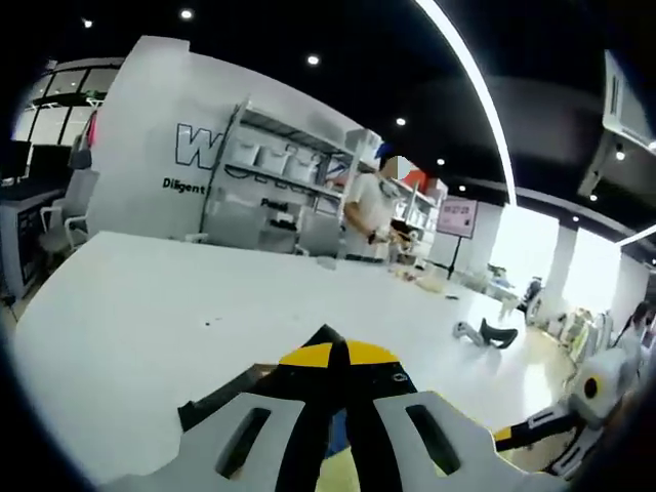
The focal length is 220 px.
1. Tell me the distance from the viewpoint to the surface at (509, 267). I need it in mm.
It's about 3886 mm away.
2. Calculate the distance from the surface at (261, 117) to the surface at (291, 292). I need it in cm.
Roughly 198.6 cm.
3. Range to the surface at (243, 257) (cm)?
Roughly 87.6 cm from the viewpoint.
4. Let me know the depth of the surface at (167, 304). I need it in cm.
36.8 cm.
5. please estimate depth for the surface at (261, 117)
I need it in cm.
Roughly 187.3 cm.
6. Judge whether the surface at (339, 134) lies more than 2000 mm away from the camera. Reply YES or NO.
YES
